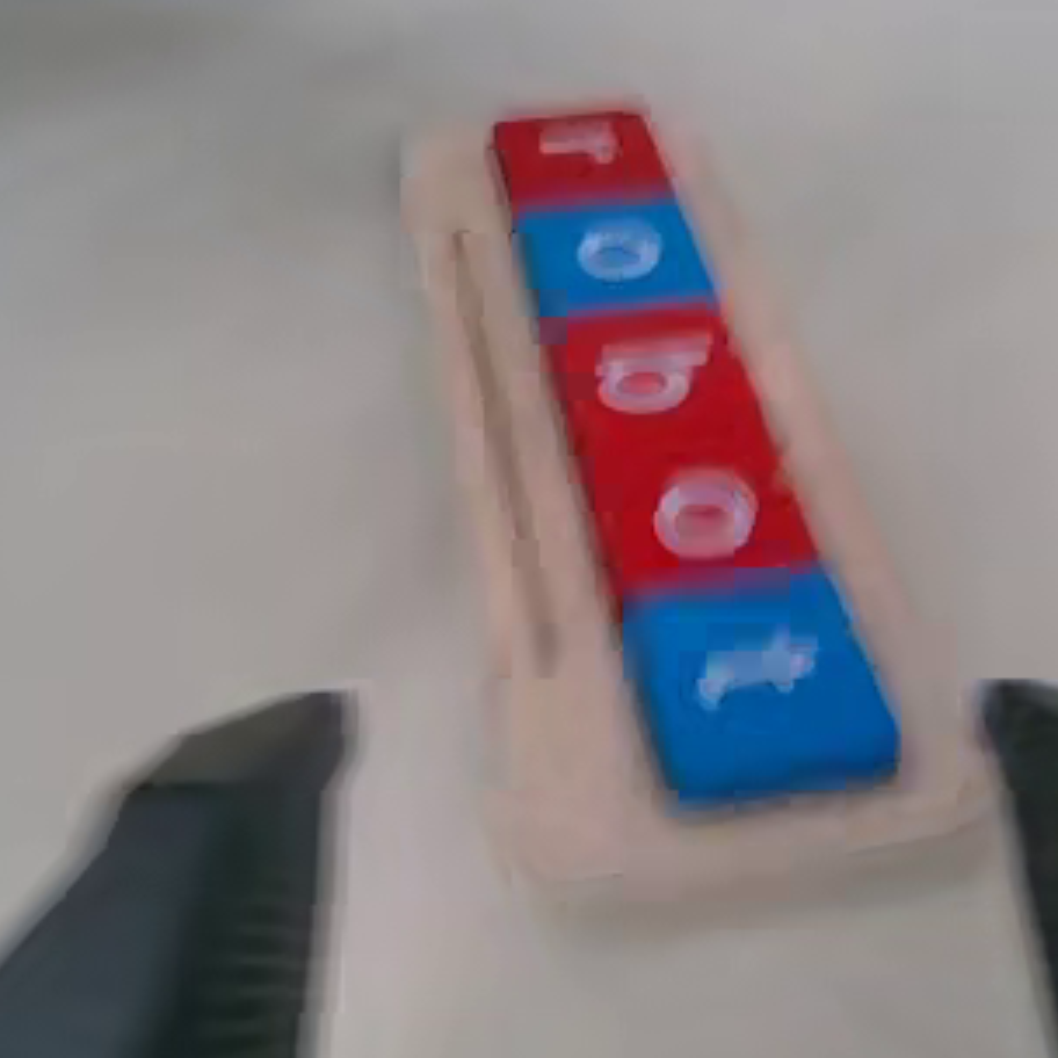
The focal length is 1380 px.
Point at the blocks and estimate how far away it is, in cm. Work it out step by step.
Location: (662, 454)
Edge pixels: (582, 485), (773, 432)
Span in the image = √((773 − 582)² + (485 − 432)²) = 198 px
Physical span ≈ 3.0 cm
Distance = focal length × physical span ÷ span in the image = 1380 × 3.0 ÷ 198 = 20.9 cm
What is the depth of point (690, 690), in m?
0.180
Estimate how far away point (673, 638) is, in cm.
18.5
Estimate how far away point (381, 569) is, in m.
0.216
